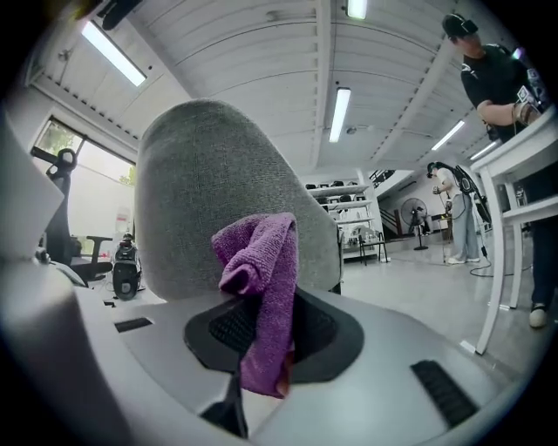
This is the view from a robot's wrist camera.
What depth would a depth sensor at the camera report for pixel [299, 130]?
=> Roughly 8.3 feet from the viewpoint.
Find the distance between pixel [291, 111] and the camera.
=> Pixel [291, 111] sits about 6.8 feet away.
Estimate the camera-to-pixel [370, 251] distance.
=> It's roughly 9.5 feet from the lens.
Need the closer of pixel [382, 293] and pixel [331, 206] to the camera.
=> Pixel [382, 293] is in front.
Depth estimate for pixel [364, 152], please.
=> I'd estimate 10.5 feet.
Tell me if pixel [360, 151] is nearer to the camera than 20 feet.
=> yes
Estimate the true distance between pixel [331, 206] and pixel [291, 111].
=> They're about 7.5 feet apart.
